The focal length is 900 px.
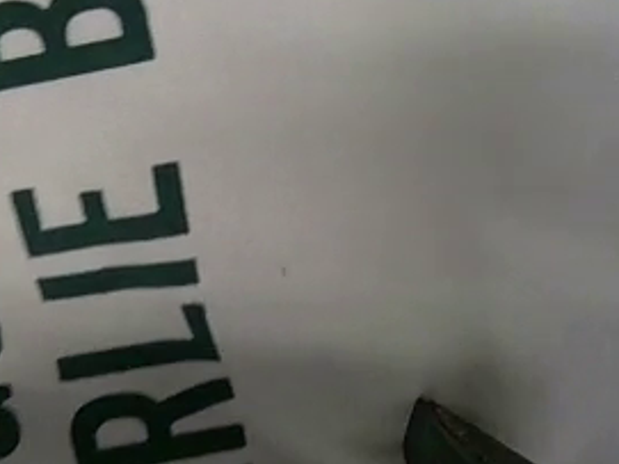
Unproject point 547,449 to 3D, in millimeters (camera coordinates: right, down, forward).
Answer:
(39, 36, 152)

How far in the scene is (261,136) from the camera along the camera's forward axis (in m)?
0.144

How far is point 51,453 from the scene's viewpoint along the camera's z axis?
159mm

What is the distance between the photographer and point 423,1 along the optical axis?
5.46 inches

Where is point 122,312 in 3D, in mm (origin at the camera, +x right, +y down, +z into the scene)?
(-32, 14, 152)

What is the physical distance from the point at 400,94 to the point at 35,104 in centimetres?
5.9

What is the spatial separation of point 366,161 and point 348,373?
0.117 feet

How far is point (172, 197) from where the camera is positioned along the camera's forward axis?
0.483ft

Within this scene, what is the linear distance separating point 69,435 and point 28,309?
25 millimetres

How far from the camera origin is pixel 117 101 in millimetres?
144

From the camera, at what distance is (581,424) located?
150 millimetres

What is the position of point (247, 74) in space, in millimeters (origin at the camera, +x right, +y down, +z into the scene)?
(-10, -24, 142)

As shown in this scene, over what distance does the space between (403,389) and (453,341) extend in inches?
0.46

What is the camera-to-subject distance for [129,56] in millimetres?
143

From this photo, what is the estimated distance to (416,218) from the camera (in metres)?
0.145

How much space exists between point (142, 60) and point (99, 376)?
0.180ft

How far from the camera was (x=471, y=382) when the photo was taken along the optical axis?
150 millimetres

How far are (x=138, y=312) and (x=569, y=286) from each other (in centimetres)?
7.0
